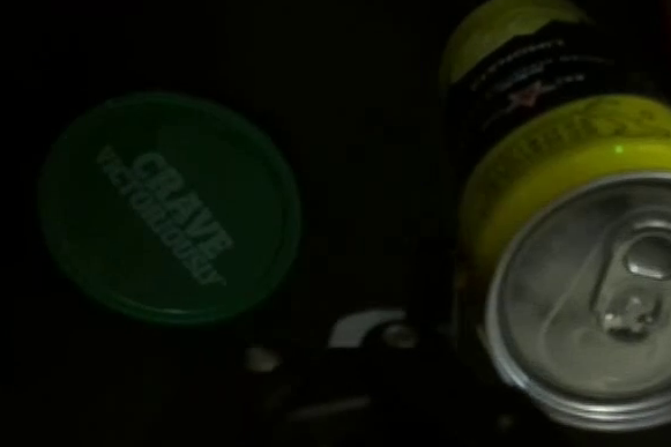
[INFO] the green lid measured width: 8.8 cm
